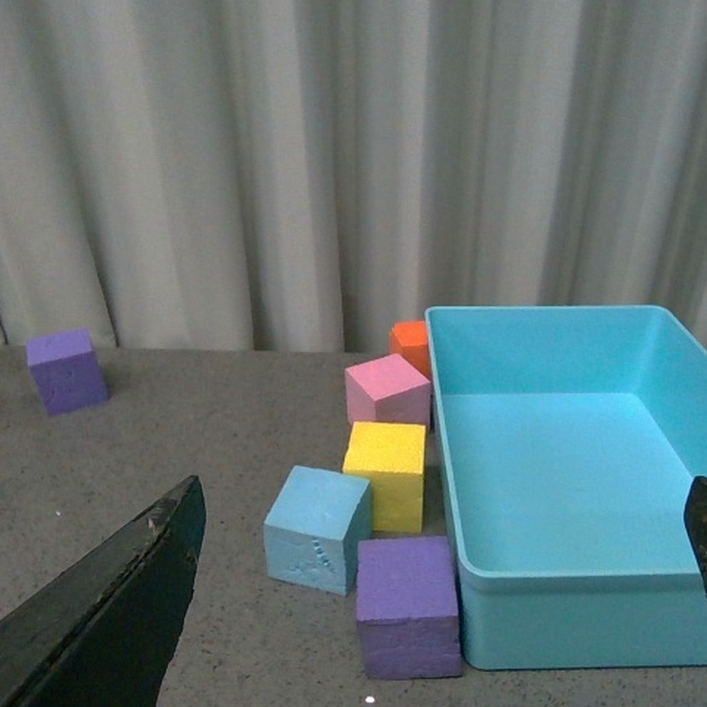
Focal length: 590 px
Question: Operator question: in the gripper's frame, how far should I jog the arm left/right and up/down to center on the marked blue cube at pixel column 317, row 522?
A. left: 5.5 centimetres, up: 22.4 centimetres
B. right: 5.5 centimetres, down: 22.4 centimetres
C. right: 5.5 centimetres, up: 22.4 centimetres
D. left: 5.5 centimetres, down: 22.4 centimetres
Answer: D

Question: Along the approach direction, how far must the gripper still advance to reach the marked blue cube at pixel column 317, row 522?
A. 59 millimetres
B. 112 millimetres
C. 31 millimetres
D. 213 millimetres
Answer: D

